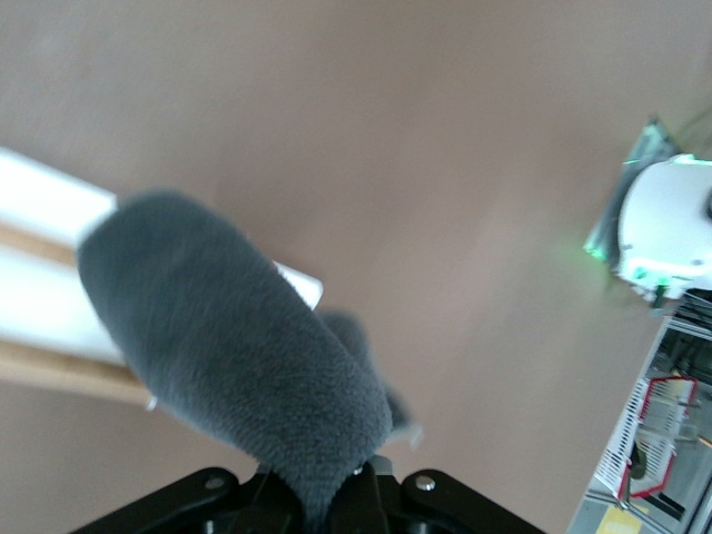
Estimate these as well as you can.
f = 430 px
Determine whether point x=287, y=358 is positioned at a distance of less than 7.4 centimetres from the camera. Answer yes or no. No
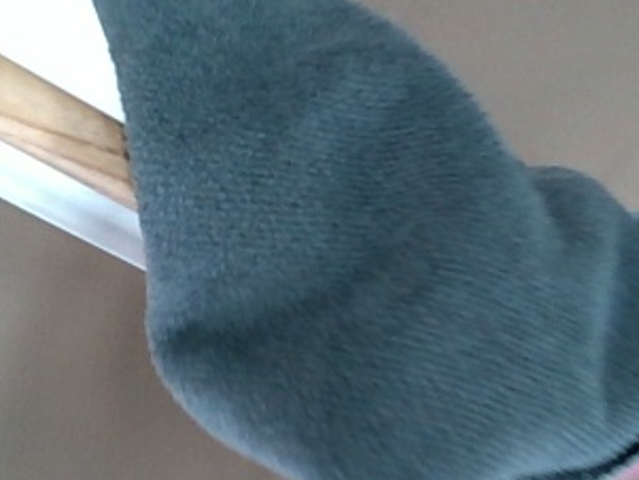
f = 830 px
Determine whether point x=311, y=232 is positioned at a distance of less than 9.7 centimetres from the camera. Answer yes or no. No
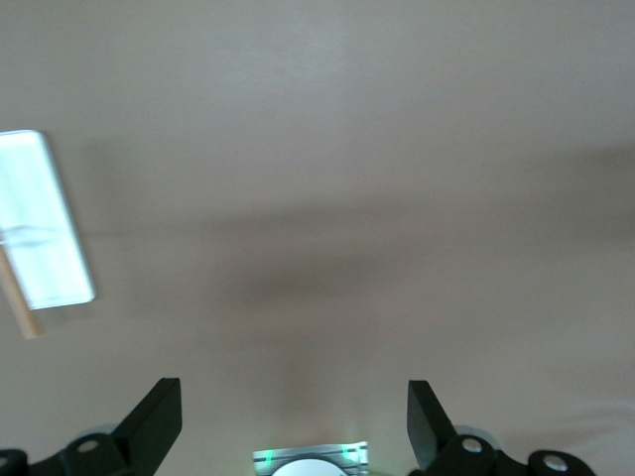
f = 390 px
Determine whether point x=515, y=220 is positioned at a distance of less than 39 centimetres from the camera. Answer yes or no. No
